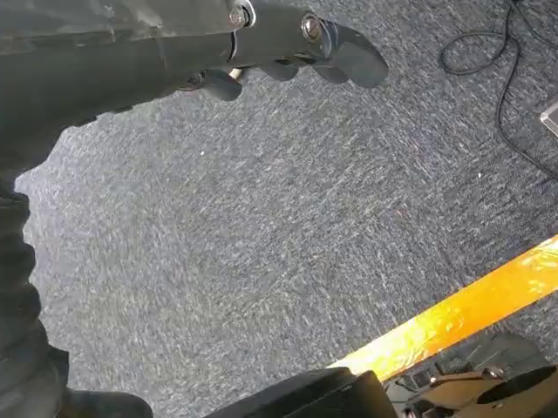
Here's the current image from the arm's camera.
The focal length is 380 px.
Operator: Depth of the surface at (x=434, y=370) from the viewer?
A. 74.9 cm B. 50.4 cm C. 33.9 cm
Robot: B. 50.4 cm
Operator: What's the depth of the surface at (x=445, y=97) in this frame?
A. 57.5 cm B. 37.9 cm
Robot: A. 57.5 cm
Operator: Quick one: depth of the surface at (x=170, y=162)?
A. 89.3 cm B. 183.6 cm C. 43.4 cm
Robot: A. 89.3 cm
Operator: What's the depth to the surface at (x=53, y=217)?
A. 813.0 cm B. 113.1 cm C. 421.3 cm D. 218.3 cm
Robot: B. 113.1 cm
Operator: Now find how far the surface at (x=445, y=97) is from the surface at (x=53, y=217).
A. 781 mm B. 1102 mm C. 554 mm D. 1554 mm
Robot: B. 1102 mm
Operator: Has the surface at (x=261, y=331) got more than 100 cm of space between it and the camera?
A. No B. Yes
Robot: A. No
